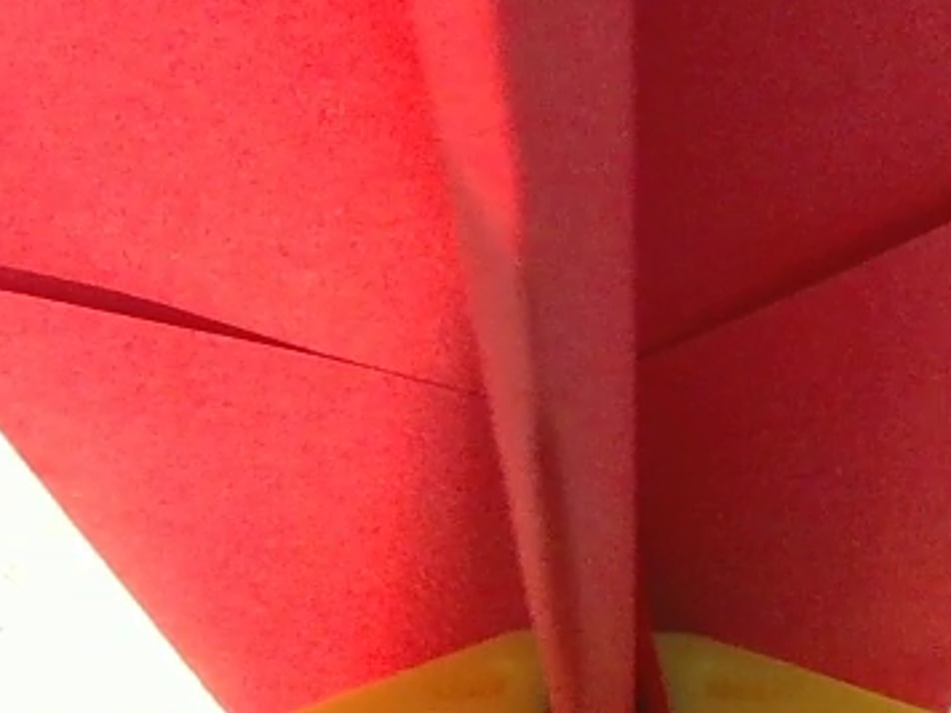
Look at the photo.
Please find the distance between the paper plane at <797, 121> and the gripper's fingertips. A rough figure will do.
5 cm
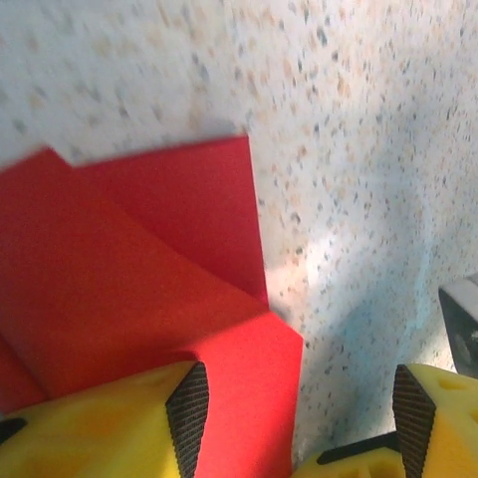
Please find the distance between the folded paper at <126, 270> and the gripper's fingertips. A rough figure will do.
5 cm
